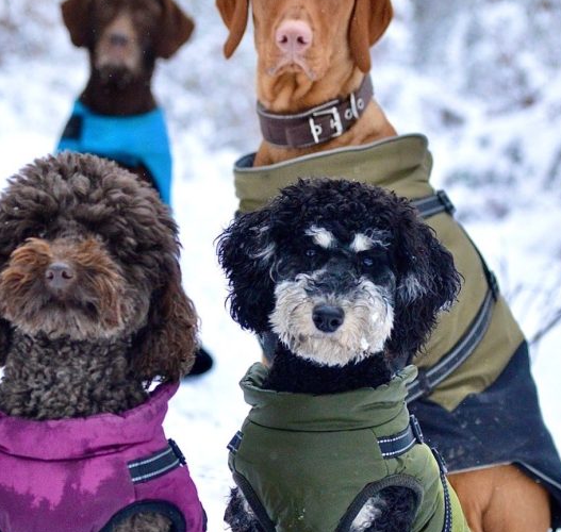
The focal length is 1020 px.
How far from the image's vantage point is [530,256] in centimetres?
897

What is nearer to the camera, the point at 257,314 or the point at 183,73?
the point at 257,314

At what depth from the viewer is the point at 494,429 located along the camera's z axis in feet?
12.1

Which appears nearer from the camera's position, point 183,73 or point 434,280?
point 434,280

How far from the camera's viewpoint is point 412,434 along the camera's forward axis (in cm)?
295

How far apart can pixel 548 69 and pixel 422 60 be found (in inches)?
351

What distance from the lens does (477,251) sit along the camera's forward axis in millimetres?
3997

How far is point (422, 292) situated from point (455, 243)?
100 cm

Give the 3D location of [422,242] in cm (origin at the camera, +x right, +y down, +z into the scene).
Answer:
(40, -7, 288)

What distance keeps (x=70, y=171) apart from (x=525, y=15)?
1366 centimetres

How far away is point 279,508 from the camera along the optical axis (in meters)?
2.81

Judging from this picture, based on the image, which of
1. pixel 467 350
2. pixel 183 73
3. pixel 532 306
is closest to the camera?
pixel 467 350

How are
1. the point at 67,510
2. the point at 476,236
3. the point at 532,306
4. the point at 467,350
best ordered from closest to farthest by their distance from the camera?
1. the point at 67,510
2. the point at 467,350
3. the point at 532,306
4. the point at 476,236

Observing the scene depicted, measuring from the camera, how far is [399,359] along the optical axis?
302 cm

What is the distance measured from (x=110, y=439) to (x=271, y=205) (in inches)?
32.2

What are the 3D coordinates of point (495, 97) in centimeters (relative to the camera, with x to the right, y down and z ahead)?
(353, -277, 1701)

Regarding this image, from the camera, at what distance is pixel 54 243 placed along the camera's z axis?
2655 mm

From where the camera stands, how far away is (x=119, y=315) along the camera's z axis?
2649 mm

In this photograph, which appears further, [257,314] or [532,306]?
[532,306]

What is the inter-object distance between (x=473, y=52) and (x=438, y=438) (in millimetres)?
16550

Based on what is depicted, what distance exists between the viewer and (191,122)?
53.6ft

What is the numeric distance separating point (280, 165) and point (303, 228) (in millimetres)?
1074

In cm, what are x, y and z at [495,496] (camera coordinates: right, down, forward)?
(78, 84, 372)
